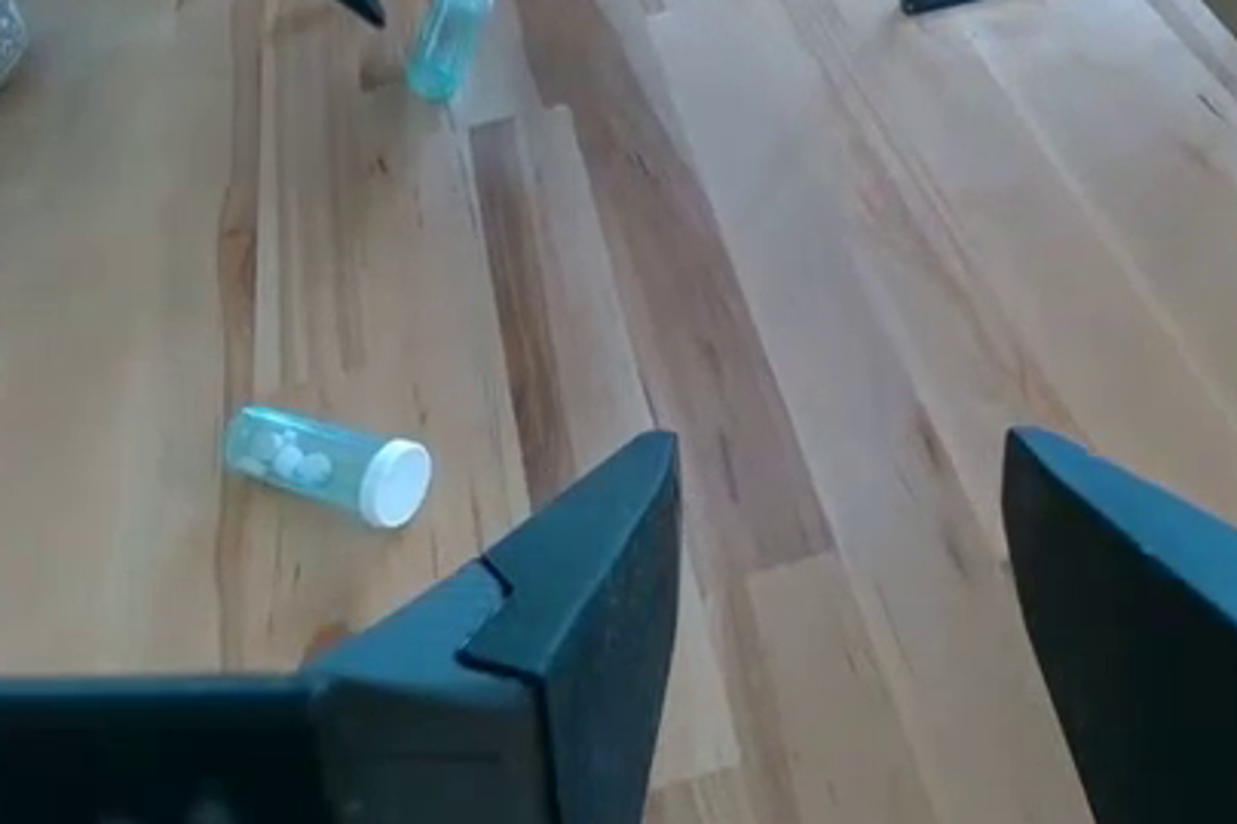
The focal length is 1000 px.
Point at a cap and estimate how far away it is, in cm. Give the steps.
Pixel: (393, 485)
Edges: (373, 526), (416, 441)
Apparent size = sqrt((416 - 373)**2 + (526 - 441)**2) = 95 px
Physical size ~ 2.9 cm
Depth = focal length * physical size / apparent size = 1000 * 2.9 / 95 = 30.5 cm
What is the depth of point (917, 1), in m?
0.461
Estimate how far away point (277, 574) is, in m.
0.306
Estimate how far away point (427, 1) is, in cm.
48.4
